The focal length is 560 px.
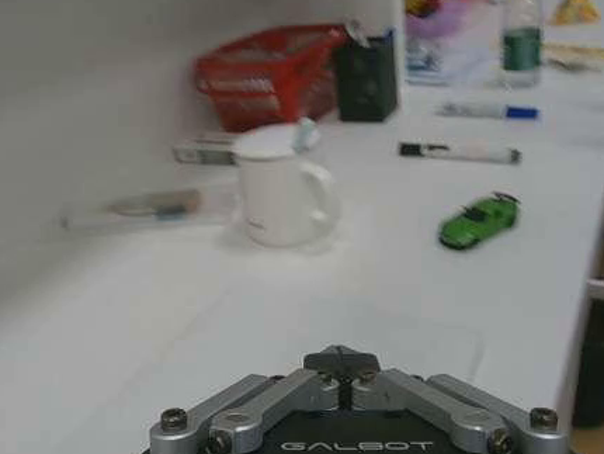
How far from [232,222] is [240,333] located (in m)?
0.21

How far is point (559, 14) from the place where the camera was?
1216 millimetres

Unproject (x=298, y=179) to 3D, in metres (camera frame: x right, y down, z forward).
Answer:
(-0.003, -0.043, 0.501)

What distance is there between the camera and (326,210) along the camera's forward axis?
501 mm

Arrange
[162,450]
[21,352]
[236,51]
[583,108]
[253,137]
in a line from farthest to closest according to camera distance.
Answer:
[236,51] → [583,108] → [253,137] → [21,352] → [162,450]

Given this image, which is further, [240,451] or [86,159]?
[86,159]

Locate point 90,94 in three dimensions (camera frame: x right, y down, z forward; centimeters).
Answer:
(-26.3, -16.4, 69.5)

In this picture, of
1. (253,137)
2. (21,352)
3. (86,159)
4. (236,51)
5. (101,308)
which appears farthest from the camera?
(236,51)

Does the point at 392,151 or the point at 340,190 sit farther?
the point at 392,151

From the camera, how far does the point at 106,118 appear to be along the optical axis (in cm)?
72.0

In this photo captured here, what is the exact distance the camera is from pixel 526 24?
809 millimetres

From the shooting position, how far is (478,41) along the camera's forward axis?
115.9cm

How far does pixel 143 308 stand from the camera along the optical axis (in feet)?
1.57

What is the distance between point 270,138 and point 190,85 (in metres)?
0.37

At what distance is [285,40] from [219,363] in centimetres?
71.7

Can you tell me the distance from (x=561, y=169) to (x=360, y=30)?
1.230ft

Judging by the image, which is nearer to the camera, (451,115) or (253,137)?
(253,137)

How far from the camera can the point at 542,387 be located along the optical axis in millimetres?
339

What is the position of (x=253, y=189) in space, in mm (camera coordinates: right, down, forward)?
(-44, -35, 511)

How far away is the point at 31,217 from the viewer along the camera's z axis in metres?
0.65

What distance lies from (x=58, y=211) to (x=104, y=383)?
0.34 meters

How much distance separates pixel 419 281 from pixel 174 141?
0.50m

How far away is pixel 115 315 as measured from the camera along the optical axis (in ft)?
1.56
